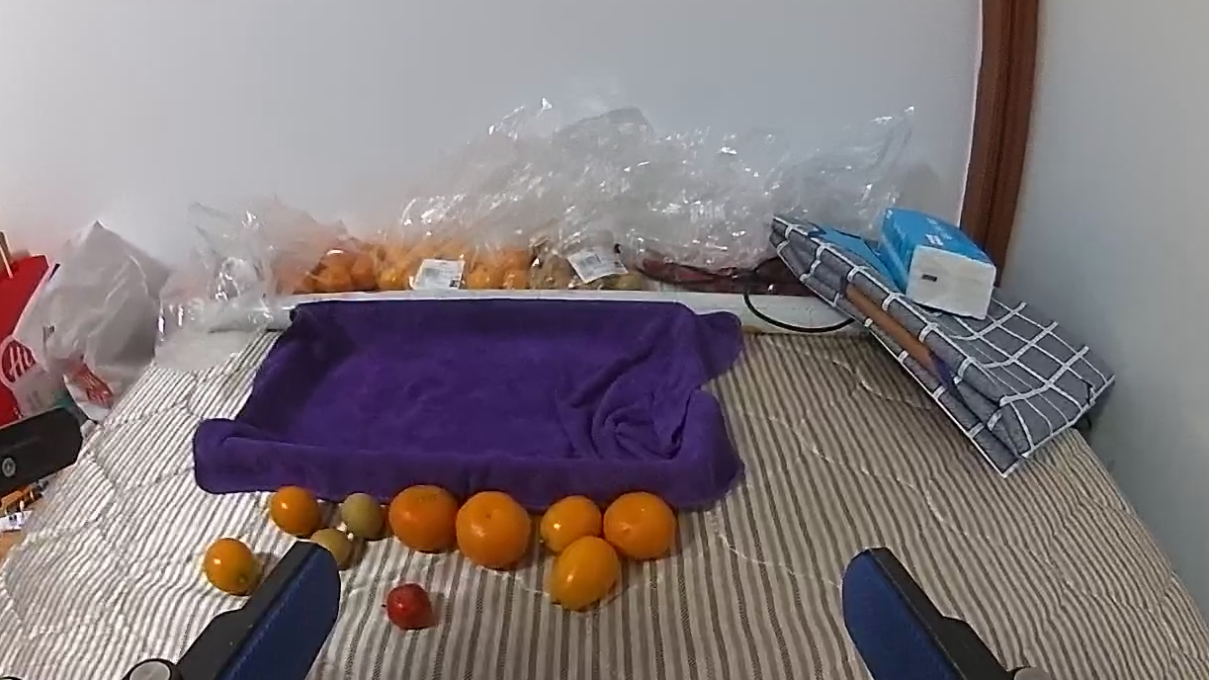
Prompt: Measure the straight-line distance from the small red fruit located at [410, 612] to the purple towel located at [531, 397]. (Unit: millimeters)
Response: 204 mm

Prompt: How far back from the lens is the purple towel located at [531, 397]? (Unit: millimeters)
Response: 459 mm

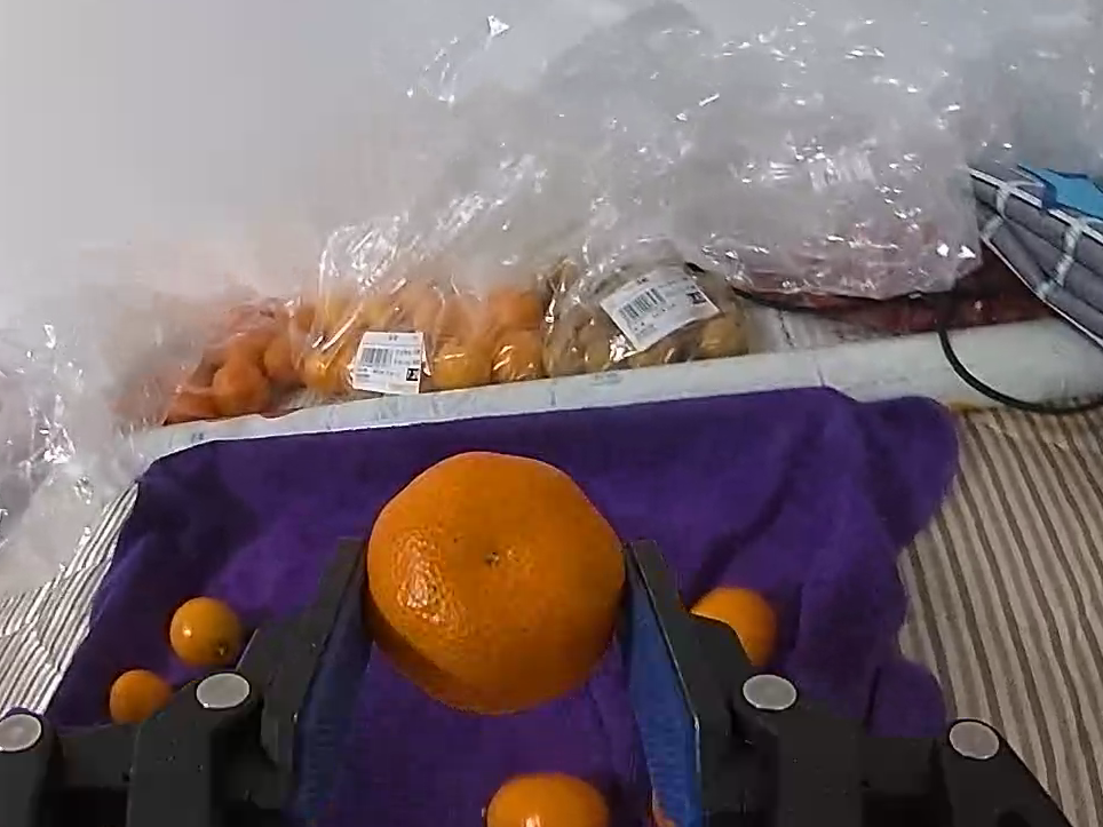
Prompt: How far back from the lens is the orange located at [491, 558]? (Unit: millimeters)
Response: 102 mm

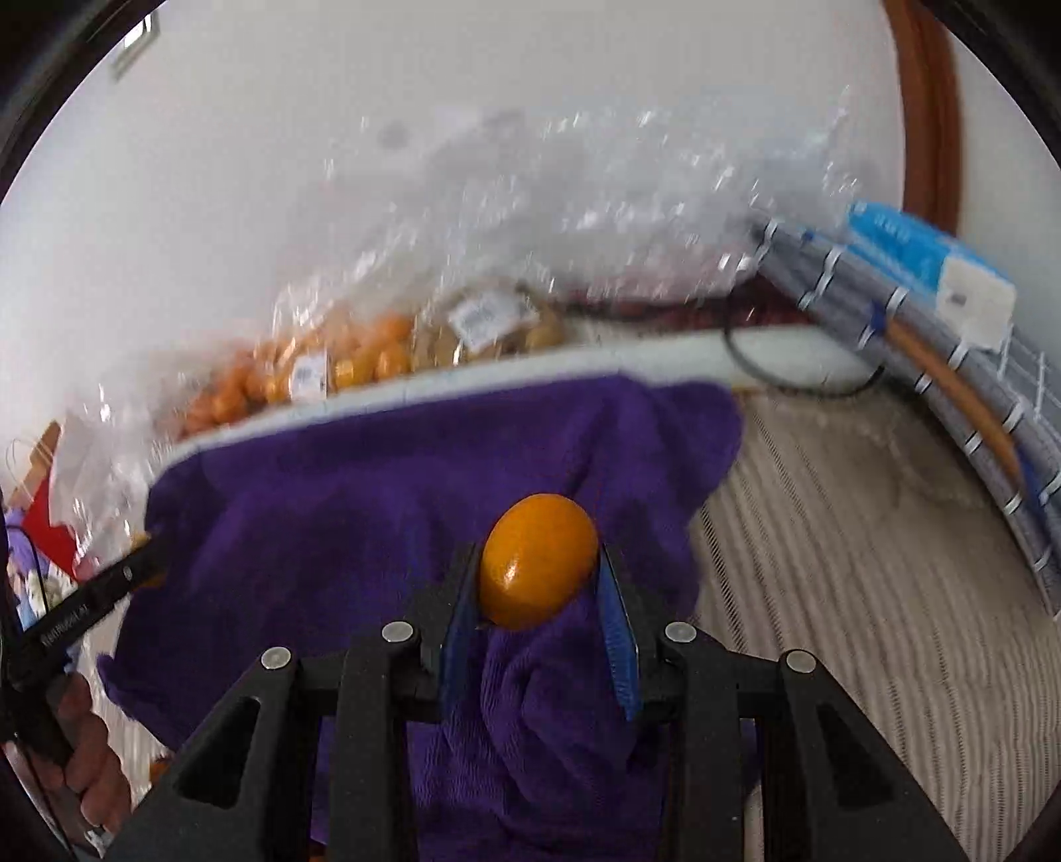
Prompt: How far back from the lens is the oval orange located at [539, 555]? (Unit: millimeters)
Response: 108 mm

